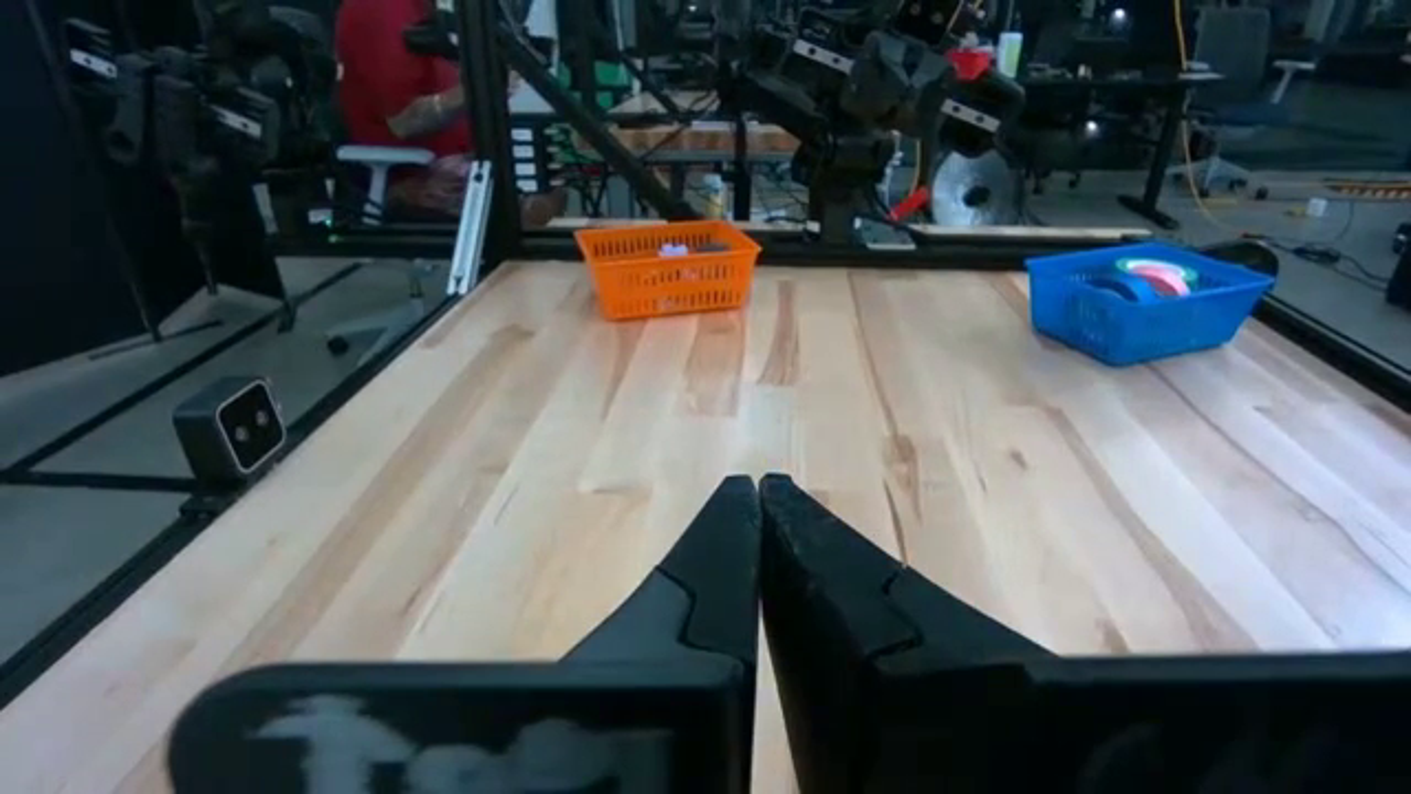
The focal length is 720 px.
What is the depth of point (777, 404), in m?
0.49
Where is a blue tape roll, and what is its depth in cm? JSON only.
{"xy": [1129, 285], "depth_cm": 54.0}
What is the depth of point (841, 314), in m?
0.64
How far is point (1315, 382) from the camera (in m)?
0.51
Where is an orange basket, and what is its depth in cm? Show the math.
Pixel: (649, 285)
Opposite edges: (592, 275), (755, 262)
Size in the image = √((755 - 592)² + (275 - 262)²) = 164 px
True size ≈ 14.2 cm
Depth = focal length × true size / size in the image = 720 × 14.2 / 164 = 62.3 cm
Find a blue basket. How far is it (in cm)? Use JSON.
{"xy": [1125, 331], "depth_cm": 51.6}
